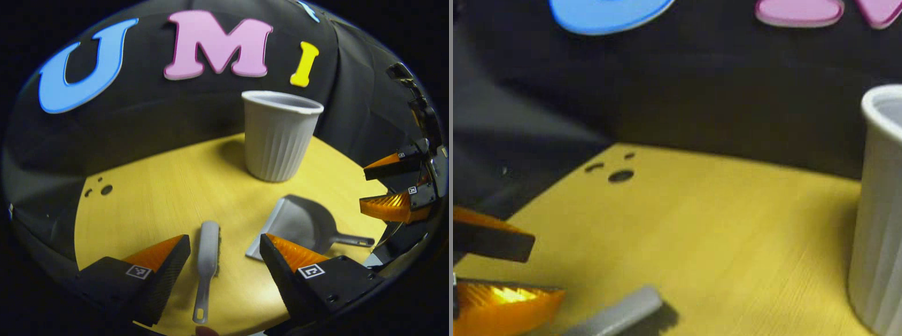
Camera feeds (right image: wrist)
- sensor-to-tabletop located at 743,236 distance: 0.51 m
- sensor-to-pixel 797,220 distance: 0.53 m
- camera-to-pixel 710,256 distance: 0.48 m
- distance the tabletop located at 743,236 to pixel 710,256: 0.06 m
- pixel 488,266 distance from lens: 0.58 m
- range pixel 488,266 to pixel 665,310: 0.37 m
